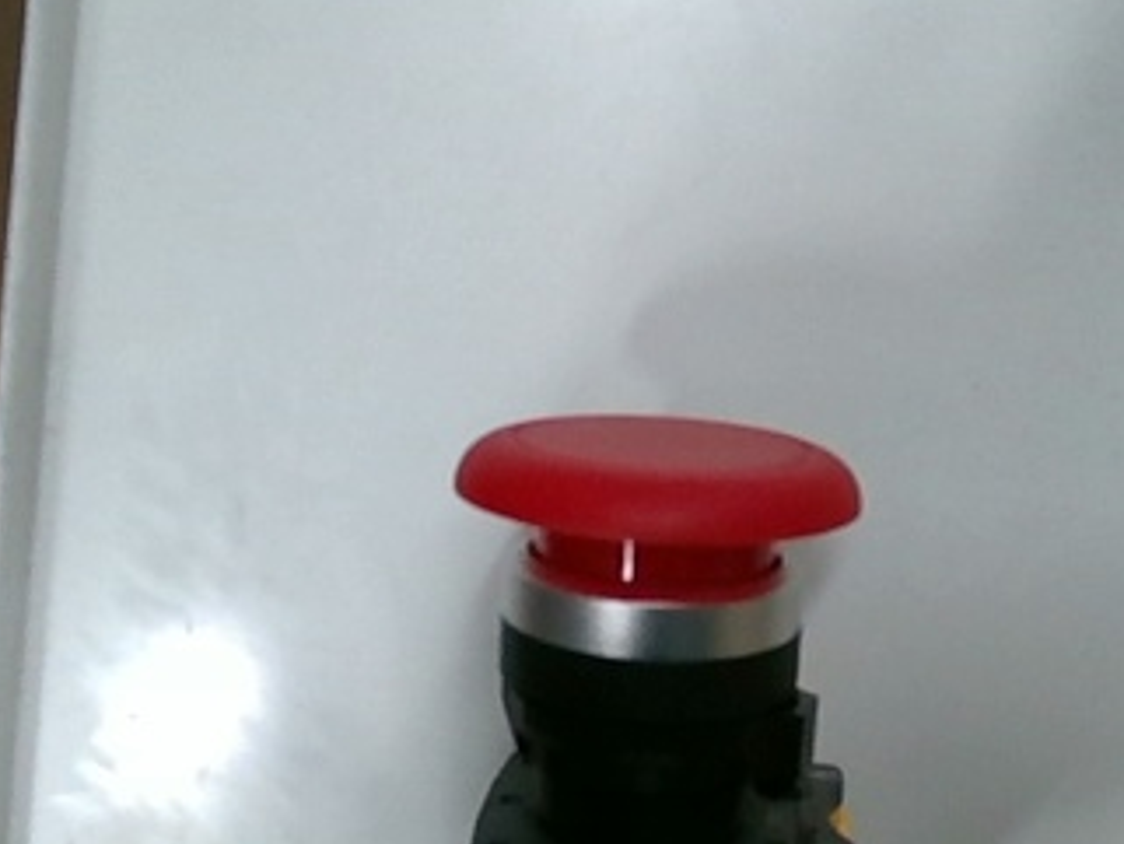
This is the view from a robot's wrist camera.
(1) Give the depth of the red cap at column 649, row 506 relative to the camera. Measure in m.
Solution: Roughly 0.121 m from the viewpoint.
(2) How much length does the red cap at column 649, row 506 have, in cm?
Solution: It's 3.7 cm long.
